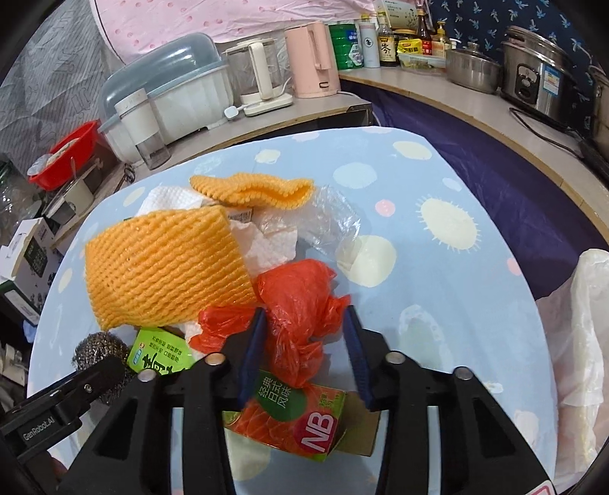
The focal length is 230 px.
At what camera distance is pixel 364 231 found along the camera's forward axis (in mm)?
192

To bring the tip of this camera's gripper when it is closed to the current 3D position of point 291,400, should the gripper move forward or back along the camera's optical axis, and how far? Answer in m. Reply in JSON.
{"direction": "back", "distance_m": 0.030}

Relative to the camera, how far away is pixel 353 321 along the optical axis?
102 mm

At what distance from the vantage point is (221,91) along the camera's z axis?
1.561ft

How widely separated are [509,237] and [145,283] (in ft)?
1.927

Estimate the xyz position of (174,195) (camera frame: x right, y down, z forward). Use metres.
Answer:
(-0.101, -0.046, 0.156)

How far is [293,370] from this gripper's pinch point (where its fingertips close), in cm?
3.2

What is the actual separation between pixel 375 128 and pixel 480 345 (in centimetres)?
32.5

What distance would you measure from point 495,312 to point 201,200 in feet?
0.768

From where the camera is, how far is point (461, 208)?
0.198 metres

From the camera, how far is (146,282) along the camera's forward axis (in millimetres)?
106

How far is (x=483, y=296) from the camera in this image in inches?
5.57

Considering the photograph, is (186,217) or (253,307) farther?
(253,307)

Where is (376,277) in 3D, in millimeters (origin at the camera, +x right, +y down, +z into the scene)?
(51, 15, 166)

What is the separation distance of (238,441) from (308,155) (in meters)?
0.297

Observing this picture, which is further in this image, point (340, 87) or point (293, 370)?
point (340, 87)

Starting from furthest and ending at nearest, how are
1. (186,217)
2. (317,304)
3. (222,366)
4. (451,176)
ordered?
(451,176), (317,304), (186,217), (222,366)

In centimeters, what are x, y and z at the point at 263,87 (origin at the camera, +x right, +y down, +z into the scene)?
(-11.1, -43.9, 49.2)

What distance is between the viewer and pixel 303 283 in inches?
5.06

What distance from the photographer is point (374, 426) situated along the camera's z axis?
0.093 metres

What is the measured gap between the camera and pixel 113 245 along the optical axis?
0.338 ft

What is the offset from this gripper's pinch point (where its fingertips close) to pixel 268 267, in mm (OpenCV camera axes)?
(-24, -30, 11)

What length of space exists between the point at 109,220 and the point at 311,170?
0.351 metres

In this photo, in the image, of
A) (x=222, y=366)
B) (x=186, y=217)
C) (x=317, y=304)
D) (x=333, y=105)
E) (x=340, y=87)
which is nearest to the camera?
(x=222, y=366)

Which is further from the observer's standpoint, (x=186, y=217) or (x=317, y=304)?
(x=317, y=304)

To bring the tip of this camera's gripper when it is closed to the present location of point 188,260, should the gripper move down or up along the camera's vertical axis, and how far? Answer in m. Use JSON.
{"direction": "up", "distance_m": 0.034}

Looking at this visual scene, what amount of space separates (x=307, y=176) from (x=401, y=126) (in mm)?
482
